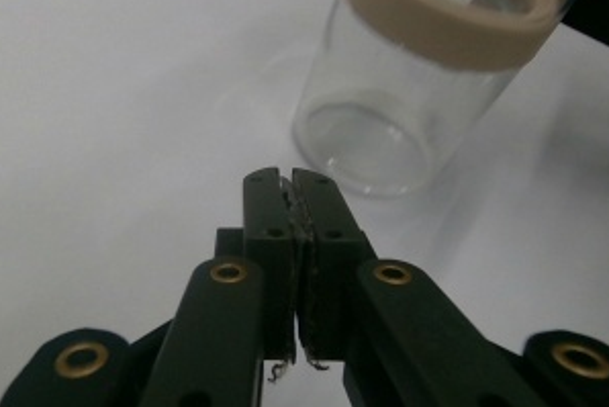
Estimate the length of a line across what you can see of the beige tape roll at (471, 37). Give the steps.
True span ≈ 6.7 cm
Edge pixels: (364, 21), (556, 21)
Span in the image = 556 - 364 = 192 px
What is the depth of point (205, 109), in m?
0.231
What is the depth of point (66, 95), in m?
0.218
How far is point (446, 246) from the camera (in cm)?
20.7
